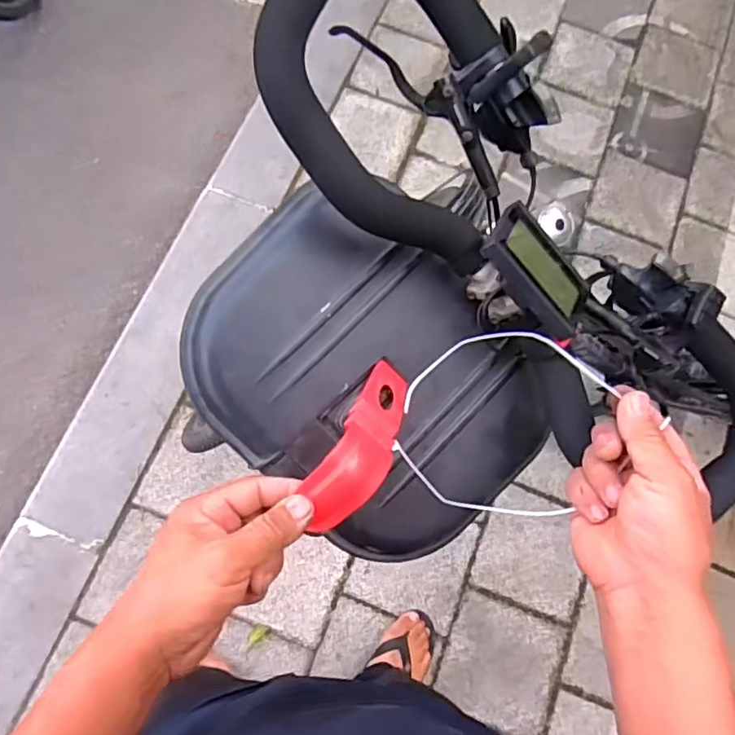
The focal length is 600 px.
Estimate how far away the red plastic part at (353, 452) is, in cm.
45.6
